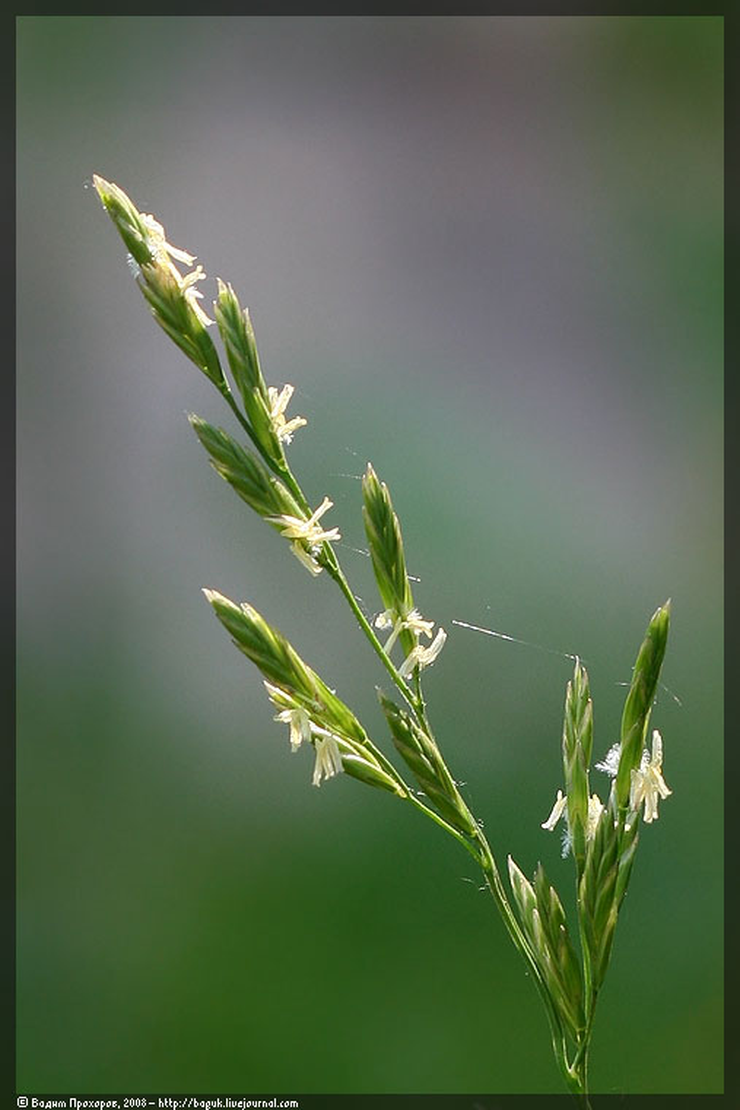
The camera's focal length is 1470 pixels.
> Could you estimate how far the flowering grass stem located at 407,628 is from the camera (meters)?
0.101 m
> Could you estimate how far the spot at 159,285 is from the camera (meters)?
0.099 m
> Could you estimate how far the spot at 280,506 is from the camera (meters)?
0.099 m
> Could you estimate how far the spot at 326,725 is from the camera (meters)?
0.098 m
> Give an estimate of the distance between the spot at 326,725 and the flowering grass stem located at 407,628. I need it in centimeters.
0.9 cm
